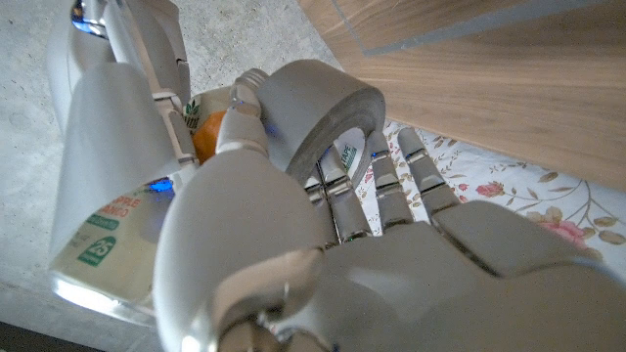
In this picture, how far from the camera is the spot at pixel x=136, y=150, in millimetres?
About 101 millimetres

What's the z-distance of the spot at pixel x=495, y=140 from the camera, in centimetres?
About 41.5 centimetres

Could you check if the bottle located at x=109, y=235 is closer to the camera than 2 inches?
No

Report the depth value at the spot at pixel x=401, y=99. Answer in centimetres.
About 59.7 centimetres

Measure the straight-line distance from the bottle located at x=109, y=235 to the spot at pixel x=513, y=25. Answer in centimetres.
About 40.4 centimetres

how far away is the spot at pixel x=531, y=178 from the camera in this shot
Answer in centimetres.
About 38.5 centimetres

